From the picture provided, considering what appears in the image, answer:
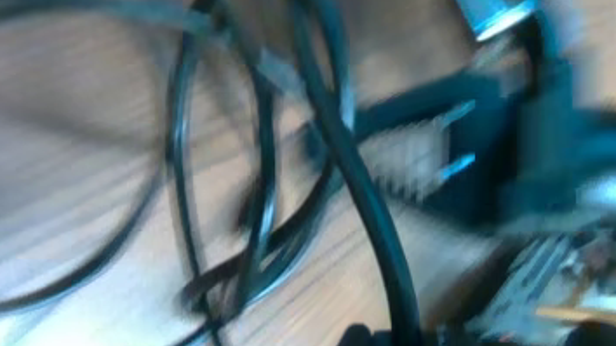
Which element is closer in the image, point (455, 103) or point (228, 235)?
point (455, 103)

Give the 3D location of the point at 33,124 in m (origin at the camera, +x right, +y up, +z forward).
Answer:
(-0.115, 0.021, 0.264)

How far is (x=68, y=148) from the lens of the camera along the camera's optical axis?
0.27 m

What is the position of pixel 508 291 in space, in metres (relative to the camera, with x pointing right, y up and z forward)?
(0.174, -0.104, 0.472)

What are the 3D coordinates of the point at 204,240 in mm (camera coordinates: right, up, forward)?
(-53, -36, 317)

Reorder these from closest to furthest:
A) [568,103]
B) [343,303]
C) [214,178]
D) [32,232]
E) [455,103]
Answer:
[568,103], [455,103], [32,232], [214,178], [343,303]

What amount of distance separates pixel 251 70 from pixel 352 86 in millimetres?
82

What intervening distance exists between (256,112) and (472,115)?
162 mm

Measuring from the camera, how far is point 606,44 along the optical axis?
701 millimetres

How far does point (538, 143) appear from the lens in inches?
7.21

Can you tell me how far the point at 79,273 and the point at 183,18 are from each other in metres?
0.14

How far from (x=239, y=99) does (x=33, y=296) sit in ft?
0.45

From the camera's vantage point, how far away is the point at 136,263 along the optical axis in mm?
294

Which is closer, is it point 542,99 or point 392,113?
point 542,99

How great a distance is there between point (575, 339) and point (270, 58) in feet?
0.89

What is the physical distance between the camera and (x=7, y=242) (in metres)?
0.26

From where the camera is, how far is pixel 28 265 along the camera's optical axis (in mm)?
264

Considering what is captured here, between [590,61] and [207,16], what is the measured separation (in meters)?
0.54

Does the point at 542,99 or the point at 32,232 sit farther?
the point at 32,232

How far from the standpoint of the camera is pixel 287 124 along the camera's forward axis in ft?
1.15

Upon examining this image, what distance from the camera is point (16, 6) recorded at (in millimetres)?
259

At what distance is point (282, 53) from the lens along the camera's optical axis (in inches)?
13.73

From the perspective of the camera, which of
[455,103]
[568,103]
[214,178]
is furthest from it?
[214,178]
